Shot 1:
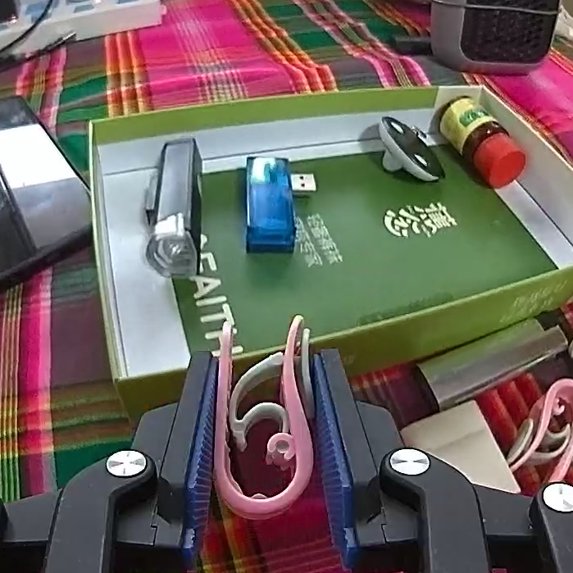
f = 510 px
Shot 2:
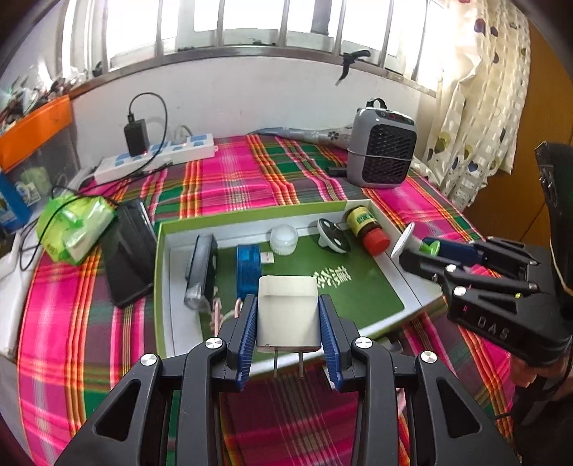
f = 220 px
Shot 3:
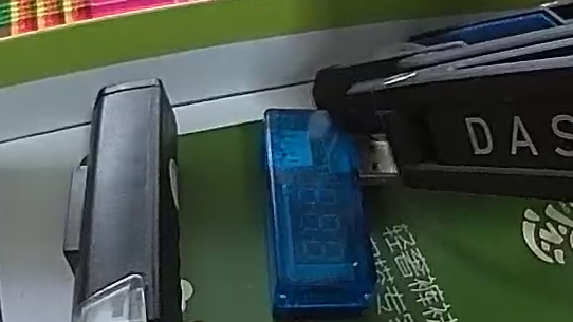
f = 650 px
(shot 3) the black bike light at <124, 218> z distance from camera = 126 mm
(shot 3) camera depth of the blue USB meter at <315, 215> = 143 mm
